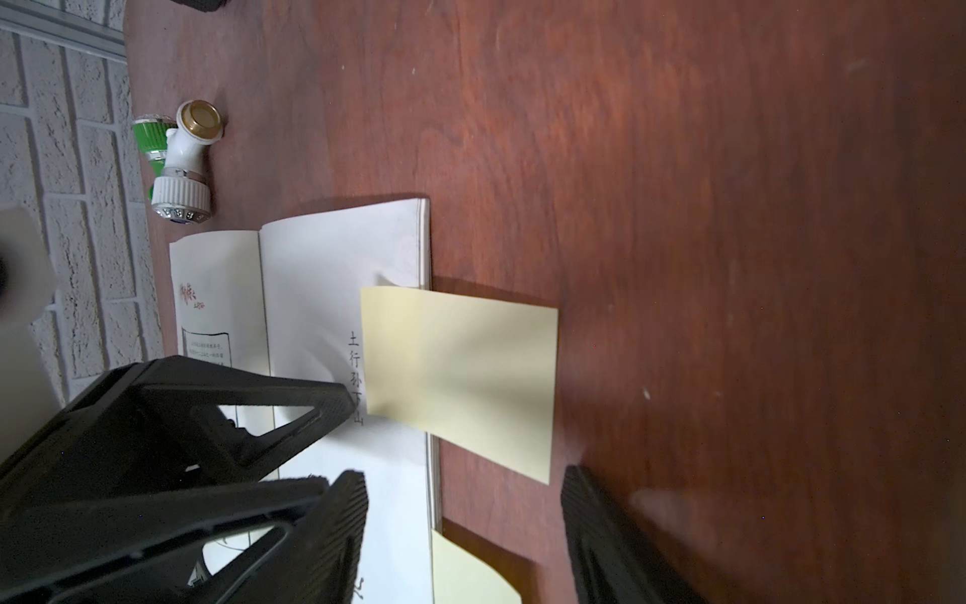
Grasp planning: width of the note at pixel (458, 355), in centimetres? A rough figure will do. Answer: 5 cm
